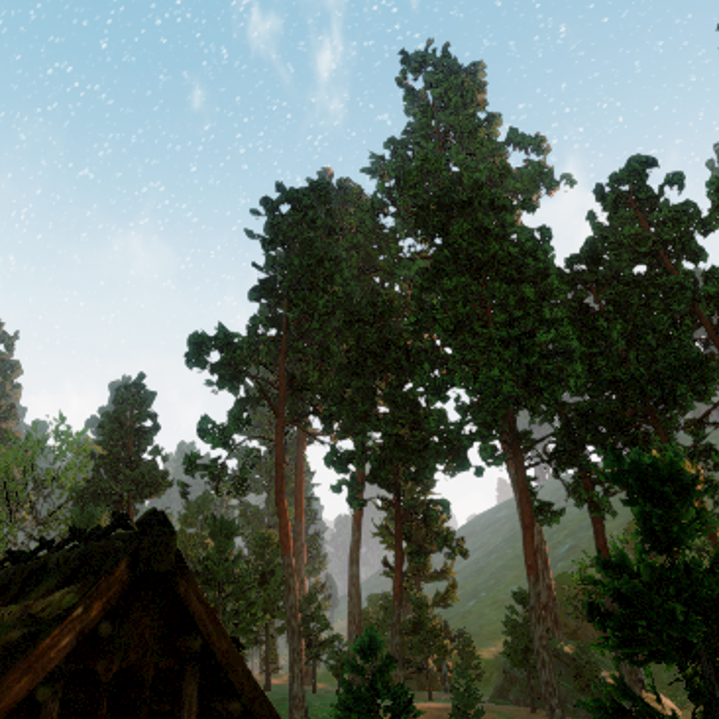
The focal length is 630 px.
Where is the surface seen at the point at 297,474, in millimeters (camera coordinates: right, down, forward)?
(-6728, 11416, 65801)

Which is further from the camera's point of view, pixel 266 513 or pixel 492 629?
pixel 266 513

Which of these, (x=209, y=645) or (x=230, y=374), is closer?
(x=209, y=645)

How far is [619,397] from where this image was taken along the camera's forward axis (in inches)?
1450

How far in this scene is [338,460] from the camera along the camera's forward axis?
37582 mm

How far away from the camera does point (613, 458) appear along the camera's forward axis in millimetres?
14162

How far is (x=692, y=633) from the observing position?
12164 millimetres

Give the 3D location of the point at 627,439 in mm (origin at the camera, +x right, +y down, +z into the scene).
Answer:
(13417, 3789, 35456)

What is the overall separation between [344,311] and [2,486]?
36.3 m

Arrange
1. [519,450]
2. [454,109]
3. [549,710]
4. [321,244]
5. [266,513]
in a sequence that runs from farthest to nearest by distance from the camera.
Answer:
[266,513], [454,109], [321,244], [519,450], [549,710]

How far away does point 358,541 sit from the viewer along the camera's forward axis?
57851mm

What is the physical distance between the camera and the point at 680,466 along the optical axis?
13.4 m

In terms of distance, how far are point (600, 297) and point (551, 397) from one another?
7460 millimetres

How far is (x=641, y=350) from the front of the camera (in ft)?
112

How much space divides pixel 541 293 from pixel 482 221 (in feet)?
16.8

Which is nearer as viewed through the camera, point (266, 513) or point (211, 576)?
point (211, 576)

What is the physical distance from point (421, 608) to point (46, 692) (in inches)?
1563

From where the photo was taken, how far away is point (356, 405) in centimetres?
4011

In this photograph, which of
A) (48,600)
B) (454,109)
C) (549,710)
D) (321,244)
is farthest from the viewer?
(454,109)

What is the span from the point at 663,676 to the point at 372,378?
28.2 metres

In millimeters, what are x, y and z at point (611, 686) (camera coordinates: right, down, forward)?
(4056, 5334, 11951)

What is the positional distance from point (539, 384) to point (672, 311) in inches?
458

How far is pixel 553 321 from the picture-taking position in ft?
115
